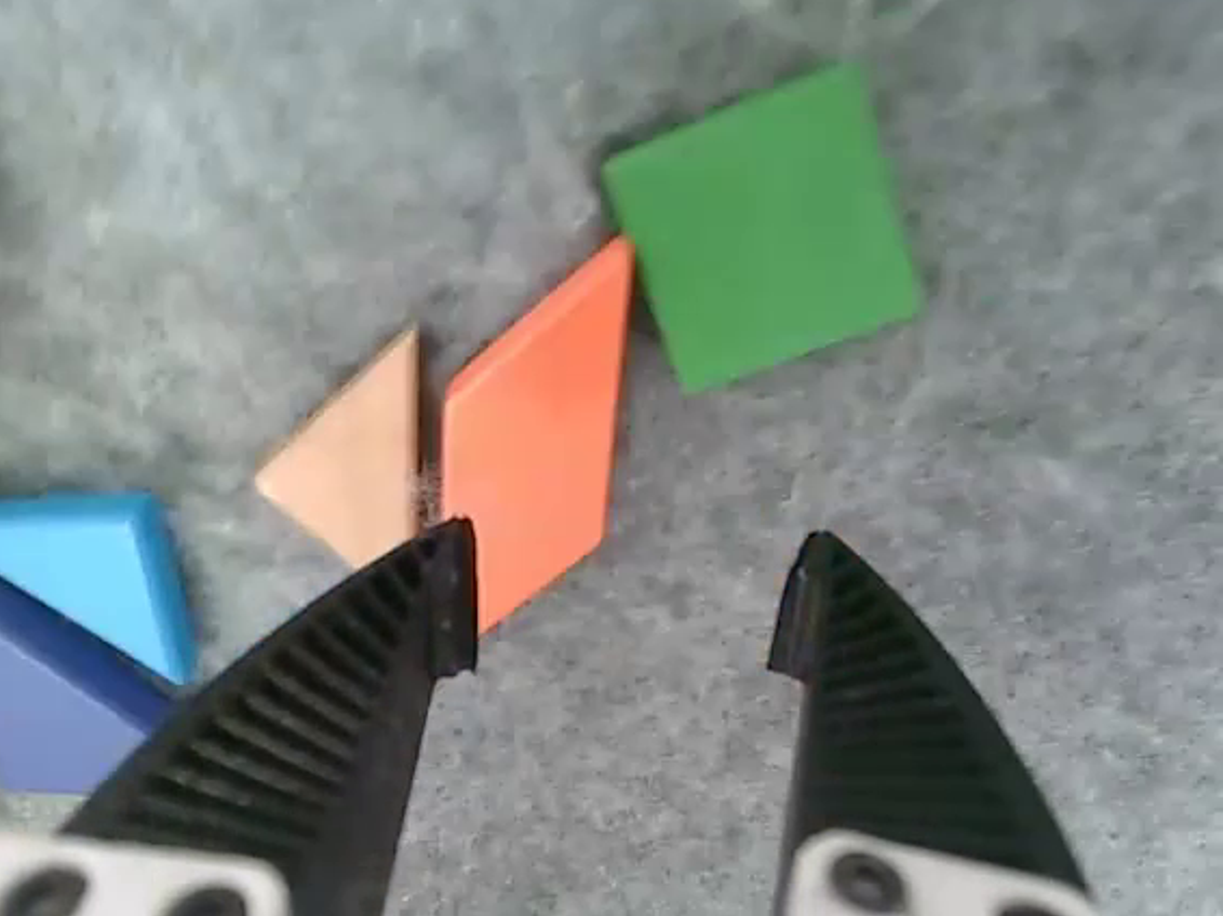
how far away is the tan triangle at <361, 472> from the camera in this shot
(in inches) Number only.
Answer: 6.0
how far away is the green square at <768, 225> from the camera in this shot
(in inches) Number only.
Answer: 5.3
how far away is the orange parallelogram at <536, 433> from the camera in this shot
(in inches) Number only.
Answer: 5.8
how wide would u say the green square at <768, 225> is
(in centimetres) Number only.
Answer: 3.5
